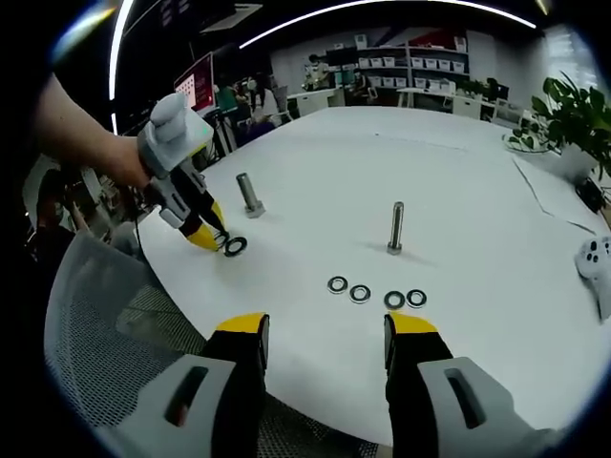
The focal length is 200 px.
Measure how far the slim stud seen at column 395, row 227 and the spot at pixel column 165, row 134 are from each other. Use centimeters. -> 24.5
Tell me by how much the washer seen at column 235, row 247 is farther from the camera than the slim stud seen at column 395, row 227. Use centimeters. -> 7.3
Need depth of the spot at pixel column 165, row 134 from the camera. Use centimeters. -> 13.6
please estimate depth for the spot at pixel column 338, row 367
Use centimeters. -> 13.0
what is distance of the spot at pixel column 218, row 278 to the camera
Use centimeters. -> 22.2
How far is the spot at pixel column 191, row 221 away from the washer seen at column 235, row 247 (centimeters)? -> 7.1
Find the distance between the spot at pixel column 326, row 293 and the camera. Use centimeters. -> 18.6
